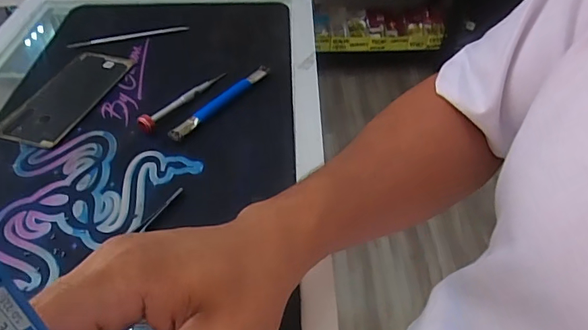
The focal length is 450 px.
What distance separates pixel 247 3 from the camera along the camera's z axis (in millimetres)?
615

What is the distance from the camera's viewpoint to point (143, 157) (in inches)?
15.63

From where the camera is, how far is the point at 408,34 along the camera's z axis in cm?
217.5

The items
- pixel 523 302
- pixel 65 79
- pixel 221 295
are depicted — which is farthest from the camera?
pixel 65 79

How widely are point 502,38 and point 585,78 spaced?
0.447 feet

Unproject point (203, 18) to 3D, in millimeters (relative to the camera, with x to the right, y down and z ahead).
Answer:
(-120, -194, 586)

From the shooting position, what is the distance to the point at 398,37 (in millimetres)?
2167

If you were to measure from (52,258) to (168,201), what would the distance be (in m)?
0.092

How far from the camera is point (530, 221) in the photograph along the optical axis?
220 mm

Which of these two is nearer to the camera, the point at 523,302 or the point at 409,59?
the point at 523,302

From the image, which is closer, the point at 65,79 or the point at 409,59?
the point at 65,79

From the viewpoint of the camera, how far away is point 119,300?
0.174m

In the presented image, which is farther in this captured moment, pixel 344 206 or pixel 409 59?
pixel 409 59

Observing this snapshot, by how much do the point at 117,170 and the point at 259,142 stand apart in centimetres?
12.7

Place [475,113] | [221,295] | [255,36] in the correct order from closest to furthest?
1. [221,295]
2. [475,113]
3. [255,36]

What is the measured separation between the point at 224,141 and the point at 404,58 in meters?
1.999

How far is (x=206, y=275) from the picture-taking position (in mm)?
188

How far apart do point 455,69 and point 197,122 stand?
0.741ft

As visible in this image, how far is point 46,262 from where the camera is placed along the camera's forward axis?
1.055 feet

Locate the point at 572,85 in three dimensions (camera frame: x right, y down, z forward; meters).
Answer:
(0.130, -0.037, 0.220)

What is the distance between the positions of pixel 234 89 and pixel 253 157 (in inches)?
3.69

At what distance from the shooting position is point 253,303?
198mm

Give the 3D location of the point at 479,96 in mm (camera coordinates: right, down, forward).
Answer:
(128, -48, 322)
